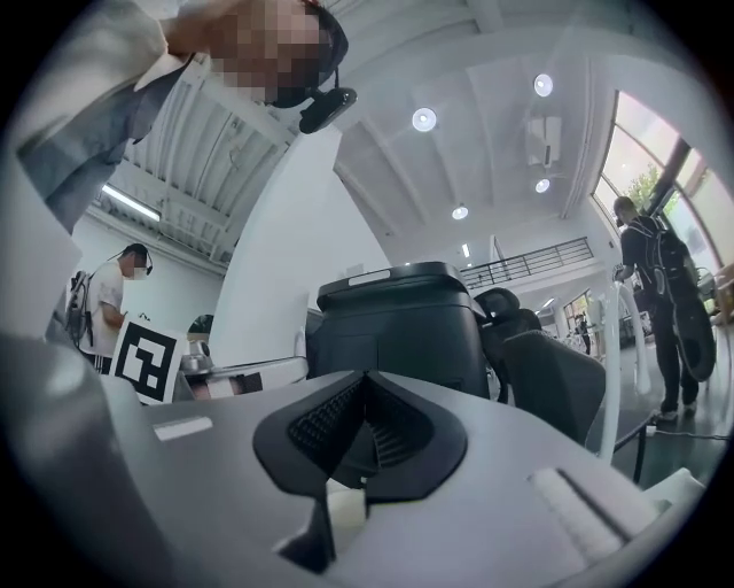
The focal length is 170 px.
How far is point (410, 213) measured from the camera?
235.62 inches

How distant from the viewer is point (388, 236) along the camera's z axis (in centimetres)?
690.2

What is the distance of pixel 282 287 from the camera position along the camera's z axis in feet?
1.61

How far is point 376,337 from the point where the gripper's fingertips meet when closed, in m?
0.38

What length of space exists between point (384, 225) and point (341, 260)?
15.424 feet

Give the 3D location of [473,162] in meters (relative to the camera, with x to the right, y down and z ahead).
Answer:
(2.986, -3.617, 3.832)

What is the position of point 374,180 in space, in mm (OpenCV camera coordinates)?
(200, -3409, 4919)

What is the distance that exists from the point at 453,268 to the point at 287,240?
1.720 ft

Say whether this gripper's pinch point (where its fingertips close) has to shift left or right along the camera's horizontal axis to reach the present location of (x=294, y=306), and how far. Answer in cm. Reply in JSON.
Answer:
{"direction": "left", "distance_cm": 22.1}

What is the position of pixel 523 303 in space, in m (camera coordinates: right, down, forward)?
(4.963, 0.451, 4.439)

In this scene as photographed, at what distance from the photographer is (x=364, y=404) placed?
103 mm

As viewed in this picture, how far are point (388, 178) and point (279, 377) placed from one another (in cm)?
590.0

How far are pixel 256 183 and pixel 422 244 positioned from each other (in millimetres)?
6062

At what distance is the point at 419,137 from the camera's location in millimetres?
3548

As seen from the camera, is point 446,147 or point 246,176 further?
point 446,147

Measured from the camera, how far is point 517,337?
0.47 meters

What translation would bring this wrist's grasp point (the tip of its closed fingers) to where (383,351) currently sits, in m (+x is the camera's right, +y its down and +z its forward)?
(0.049, 0.116, 0.348)

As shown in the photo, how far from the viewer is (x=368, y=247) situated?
9.589ft

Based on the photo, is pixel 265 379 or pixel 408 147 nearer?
pixel 265 379

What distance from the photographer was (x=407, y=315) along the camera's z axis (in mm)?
470

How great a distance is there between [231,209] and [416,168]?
4.81 meters

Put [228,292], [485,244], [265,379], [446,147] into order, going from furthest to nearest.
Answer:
1. [485,244]
2. [446,147]
3. [228,292]
4. [265,379]

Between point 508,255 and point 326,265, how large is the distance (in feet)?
19.01

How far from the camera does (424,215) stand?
586.8 centimetres

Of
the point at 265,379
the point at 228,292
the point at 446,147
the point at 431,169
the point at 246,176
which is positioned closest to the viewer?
the point at 265,379

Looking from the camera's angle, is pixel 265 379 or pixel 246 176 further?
pixel 246 176

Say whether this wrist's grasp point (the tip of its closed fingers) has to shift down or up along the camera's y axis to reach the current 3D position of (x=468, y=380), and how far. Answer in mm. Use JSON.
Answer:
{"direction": "down", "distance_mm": 166}
